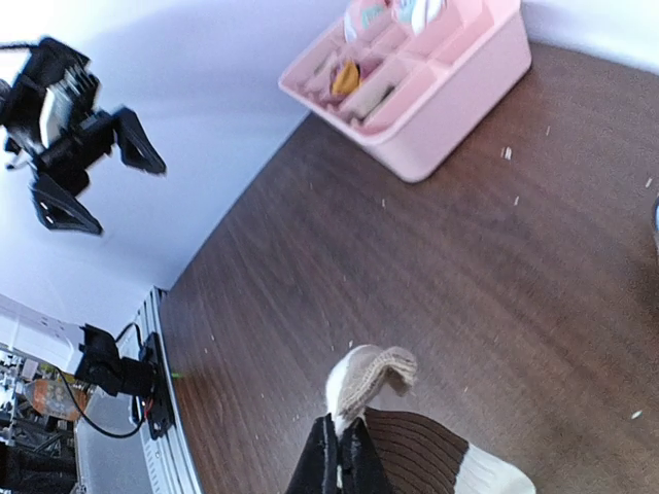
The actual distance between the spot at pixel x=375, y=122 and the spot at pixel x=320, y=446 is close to 324 mm.
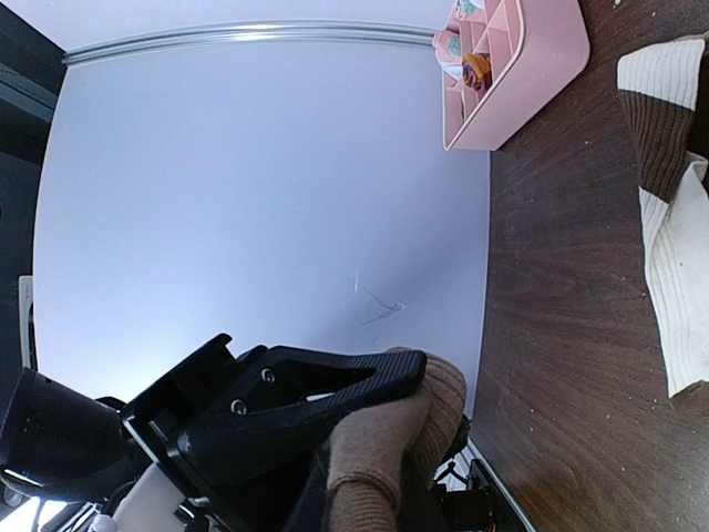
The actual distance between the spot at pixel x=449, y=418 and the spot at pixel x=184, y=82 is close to 757 mm.
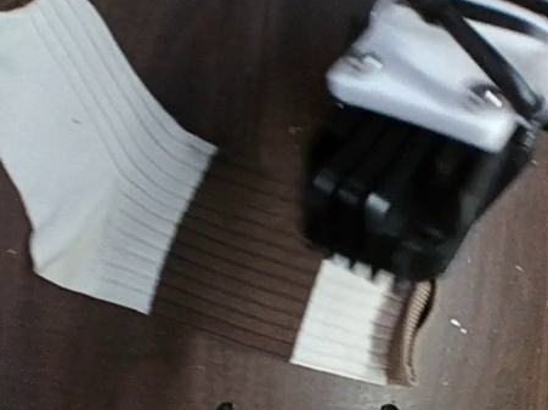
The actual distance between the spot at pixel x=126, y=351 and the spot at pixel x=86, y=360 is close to 20 mm.
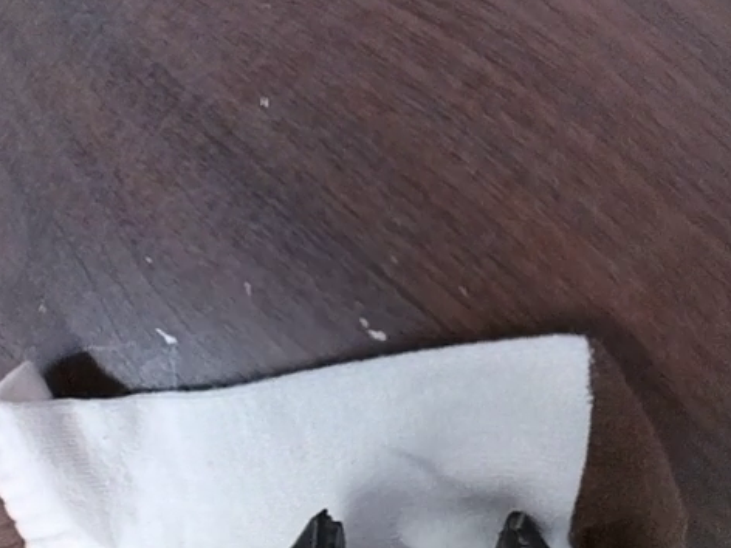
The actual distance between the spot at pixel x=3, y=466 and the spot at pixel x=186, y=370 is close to 76 mm.
